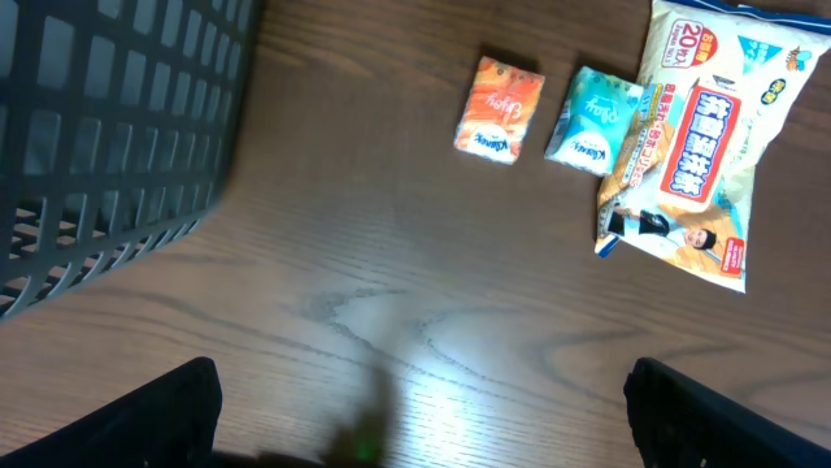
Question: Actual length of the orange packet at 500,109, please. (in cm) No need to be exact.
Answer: 7 centimeters

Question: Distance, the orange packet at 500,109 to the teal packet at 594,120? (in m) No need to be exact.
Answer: 0.07 meters

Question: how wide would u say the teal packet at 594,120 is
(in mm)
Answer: 52 millimeters

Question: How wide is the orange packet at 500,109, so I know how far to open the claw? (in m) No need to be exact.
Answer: 0.05 meters

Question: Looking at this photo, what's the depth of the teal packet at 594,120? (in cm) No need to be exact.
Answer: 33 centimeters

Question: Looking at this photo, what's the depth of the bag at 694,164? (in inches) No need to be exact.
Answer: 13 inches

